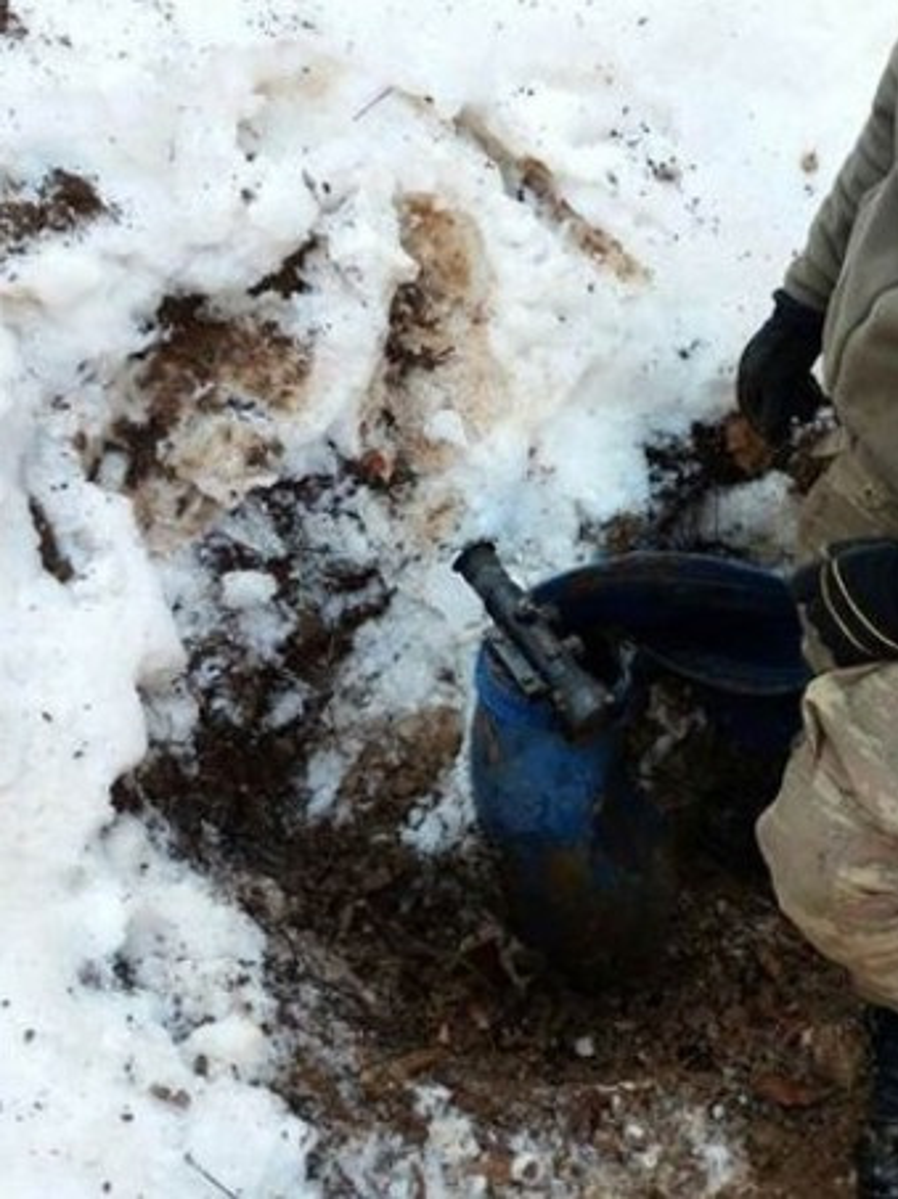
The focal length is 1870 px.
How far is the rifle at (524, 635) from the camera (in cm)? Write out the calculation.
Edge pixels: (459, 553), (597, 723)
Actual span ≈ 31.2 cm
Span in pixels = √((597 − 459)² + (723 − 553)²) = 219 px
Distance from the camera = focal length × actual span ÷ span in pixels = 1870 × 31.2 ÷ 219 = 266.4 cm
